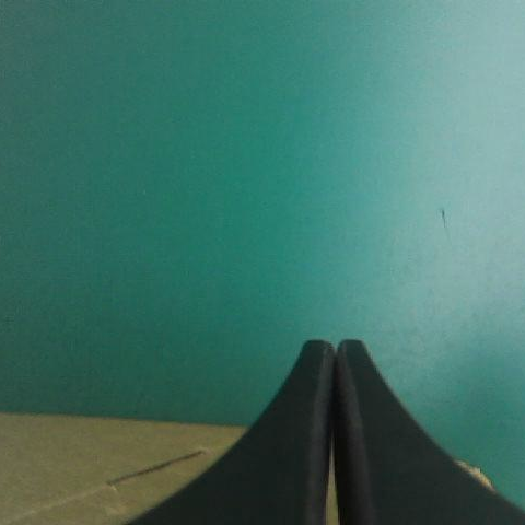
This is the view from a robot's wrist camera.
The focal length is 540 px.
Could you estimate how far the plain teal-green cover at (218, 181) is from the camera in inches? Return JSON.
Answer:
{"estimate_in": 13.1}
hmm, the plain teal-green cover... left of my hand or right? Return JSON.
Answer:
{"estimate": "left"}
